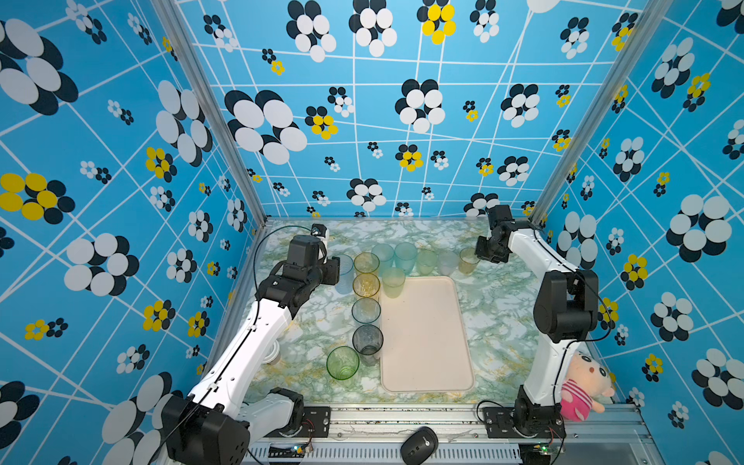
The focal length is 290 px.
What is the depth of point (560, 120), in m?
0.932
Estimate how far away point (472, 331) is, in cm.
91.5
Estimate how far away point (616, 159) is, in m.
0.840
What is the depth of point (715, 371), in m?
0.594
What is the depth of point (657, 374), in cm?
71.9
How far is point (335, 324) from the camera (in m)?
0.935
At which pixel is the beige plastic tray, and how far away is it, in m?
(414, 345), 0.879 m
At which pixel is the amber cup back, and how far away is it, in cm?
(371, 263), 97.4 cm
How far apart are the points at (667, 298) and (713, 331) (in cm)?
10.6
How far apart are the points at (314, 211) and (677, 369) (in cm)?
122.8
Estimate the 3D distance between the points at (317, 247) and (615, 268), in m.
0.868
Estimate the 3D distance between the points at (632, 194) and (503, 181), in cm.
41.5
